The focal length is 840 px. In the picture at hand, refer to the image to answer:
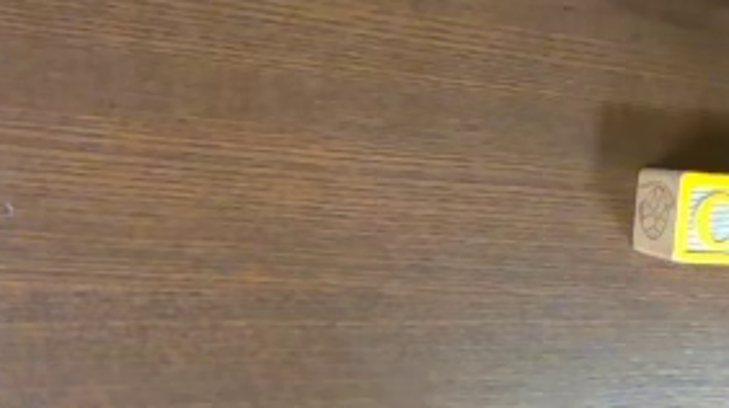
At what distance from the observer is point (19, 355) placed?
0.865 feet

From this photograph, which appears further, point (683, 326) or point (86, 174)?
point (683, 326)

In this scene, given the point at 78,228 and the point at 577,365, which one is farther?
the point at 577,365

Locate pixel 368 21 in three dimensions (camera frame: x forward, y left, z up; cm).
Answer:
(27.1, -0.2, 5.8)

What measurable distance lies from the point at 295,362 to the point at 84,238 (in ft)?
0.235

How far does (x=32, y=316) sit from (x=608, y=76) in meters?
0.194

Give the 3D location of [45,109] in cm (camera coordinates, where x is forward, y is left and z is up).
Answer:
(26.0, 8.8, 2.7)

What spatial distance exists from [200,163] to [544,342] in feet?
0.417

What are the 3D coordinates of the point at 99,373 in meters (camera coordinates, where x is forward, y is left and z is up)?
(0.267, 0.075, -0.049)

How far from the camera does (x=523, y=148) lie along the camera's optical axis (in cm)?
28.2

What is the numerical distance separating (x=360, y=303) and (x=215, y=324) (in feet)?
0.143

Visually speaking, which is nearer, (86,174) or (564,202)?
(86,174)

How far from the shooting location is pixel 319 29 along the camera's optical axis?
0.269 m

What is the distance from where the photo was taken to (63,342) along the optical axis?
0.265 m

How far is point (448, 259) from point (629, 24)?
4.12 inches

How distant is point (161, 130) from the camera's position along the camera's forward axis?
0.867 ft

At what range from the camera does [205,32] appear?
0.264m

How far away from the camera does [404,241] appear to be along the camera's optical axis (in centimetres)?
27.8

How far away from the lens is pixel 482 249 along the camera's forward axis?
28.2cm

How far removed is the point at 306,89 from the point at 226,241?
52mm

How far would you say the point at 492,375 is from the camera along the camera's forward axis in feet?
0.939
